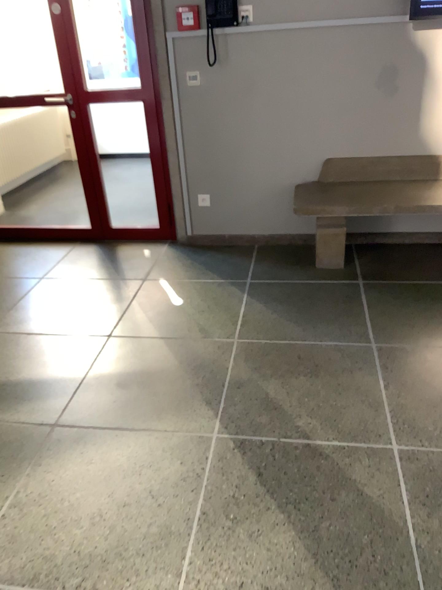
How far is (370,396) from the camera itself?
2143mm

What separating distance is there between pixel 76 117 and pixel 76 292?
1303mm

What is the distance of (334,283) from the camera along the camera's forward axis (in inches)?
121

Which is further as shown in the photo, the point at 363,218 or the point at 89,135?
the point at 89,135

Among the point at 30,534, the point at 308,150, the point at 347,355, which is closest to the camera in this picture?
the point at 30,534

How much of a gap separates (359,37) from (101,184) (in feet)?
6.89

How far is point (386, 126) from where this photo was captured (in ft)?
10.4

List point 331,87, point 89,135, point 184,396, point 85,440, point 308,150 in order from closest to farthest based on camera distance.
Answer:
point 85,440
point 184,396
point 331,87
point 308,150
point 89,135

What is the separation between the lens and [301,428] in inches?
78.7

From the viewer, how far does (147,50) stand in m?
3.22

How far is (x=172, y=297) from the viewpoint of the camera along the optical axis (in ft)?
9.91

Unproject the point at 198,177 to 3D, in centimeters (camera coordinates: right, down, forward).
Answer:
(-17, -83, 355)

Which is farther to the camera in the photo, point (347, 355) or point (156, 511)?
point (347, 355)

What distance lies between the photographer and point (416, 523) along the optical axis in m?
1.60

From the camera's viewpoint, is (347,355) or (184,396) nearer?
(184,396)

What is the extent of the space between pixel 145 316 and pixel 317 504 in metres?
1.52

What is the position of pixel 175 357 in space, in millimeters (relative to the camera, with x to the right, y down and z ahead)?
(-235, 320, 2486)

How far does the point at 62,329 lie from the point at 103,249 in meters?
1.17

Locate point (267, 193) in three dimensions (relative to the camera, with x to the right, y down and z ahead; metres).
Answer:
(0.32, -0.71, 3.52)

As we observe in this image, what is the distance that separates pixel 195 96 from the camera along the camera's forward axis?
10.8ft

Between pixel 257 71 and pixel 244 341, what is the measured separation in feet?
5.76

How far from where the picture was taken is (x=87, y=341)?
266 cm

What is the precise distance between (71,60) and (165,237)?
4.49 ft
